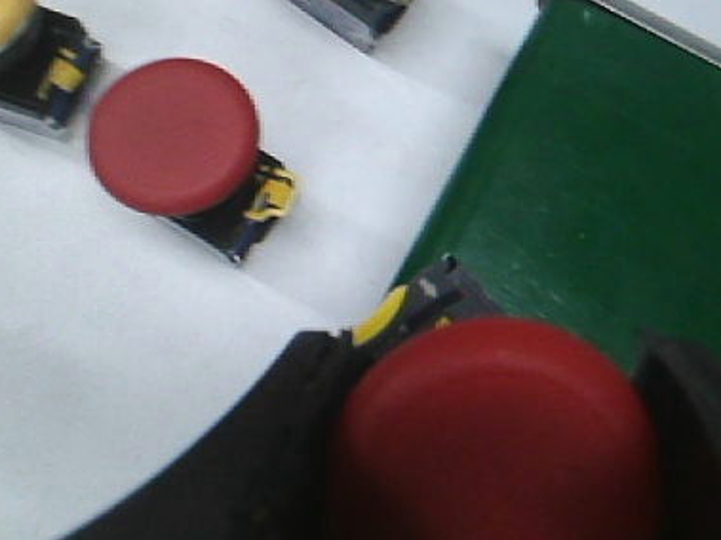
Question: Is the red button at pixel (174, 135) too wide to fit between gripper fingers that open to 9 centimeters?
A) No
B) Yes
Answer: A)

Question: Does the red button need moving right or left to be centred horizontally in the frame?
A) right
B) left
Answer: A)

